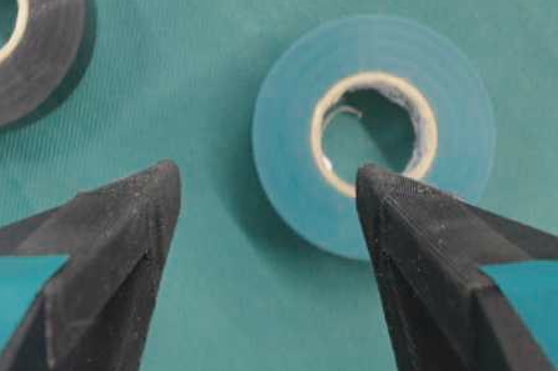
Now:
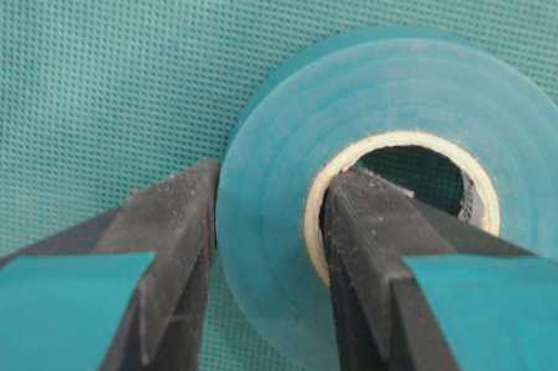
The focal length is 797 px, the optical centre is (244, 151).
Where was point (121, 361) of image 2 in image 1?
on the gripper
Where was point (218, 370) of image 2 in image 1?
[253, 294]
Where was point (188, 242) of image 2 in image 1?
on the gripper
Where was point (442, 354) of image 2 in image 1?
on the gripper
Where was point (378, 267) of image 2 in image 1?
on the gripper
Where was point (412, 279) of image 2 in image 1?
on the gripper
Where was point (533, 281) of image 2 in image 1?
on the gripper
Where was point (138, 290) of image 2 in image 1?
on the gripper
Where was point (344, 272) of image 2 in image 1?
on the gripper
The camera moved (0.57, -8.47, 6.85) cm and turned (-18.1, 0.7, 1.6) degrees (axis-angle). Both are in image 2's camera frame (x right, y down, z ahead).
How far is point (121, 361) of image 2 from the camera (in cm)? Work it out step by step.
Match in image 1: it moves with the camera, so can't triangulate
Estimated depth ~ 7.8 cm
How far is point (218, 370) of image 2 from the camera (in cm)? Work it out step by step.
Match in image 1: (253, 294)
Lens distortion: small
With the camera's turn undone = (253, 294) rotated by (18.1, -0.7, -1.6) degrees = (244, 40)
Shift in y = 40 - 370 = -330 px
Pixels from centre = 40 - 151 = -111 px
Depth = (focal length * move down - pixels from centre * move ahead) / shift = (797 * (-8.47) - (-111) * 6.85) / (-330) = (-6750.59 - (-760.35)) / (-330) = -5990.24 / (-330) = 18.2 cm
